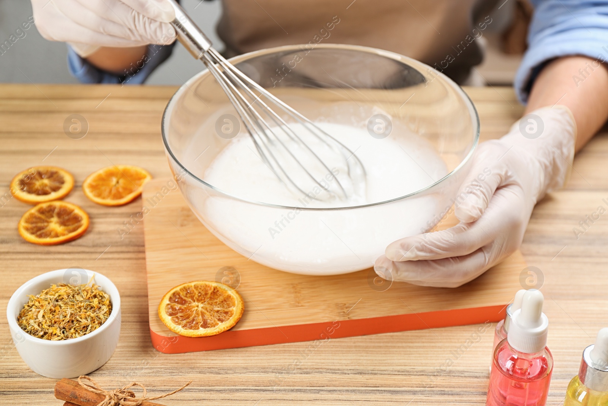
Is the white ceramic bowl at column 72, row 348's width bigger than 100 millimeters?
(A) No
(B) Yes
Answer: A
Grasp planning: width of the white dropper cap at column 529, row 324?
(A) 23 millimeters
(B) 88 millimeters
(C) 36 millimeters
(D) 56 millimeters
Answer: A
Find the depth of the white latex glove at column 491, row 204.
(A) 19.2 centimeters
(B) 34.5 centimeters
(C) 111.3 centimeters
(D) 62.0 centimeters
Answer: D
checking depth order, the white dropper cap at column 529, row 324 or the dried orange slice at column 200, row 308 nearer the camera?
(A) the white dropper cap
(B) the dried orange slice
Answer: A
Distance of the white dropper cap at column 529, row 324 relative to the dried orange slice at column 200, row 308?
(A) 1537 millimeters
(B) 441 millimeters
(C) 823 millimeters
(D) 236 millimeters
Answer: D
